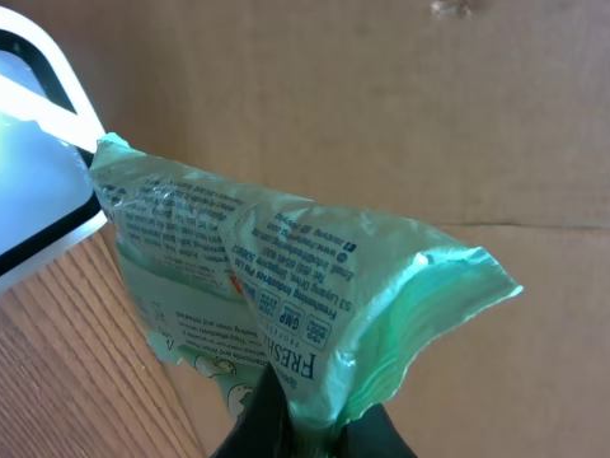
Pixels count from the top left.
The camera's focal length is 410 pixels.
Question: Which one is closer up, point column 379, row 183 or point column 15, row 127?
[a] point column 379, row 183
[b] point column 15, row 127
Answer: b

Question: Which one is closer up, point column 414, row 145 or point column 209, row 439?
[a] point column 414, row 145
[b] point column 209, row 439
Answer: a

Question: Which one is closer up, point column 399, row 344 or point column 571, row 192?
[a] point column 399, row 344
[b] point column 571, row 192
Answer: a

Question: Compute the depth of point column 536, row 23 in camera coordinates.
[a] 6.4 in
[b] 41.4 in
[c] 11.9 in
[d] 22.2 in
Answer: a

